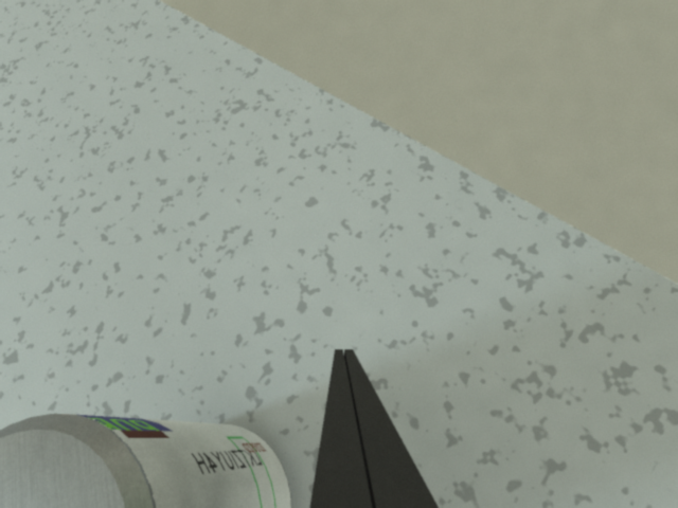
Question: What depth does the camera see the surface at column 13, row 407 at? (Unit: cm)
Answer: approx. 23.3 cm

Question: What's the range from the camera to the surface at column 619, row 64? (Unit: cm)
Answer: approx. 108.9 cm

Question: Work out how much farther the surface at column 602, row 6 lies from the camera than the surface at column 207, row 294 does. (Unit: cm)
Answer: approx. 94.1 cm

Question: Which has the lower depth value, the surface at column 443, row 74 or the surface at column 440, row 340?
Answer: the surface at column 440, row 340

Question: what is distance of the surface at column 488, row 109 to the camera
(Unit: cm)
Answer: approx. 111.0 cm

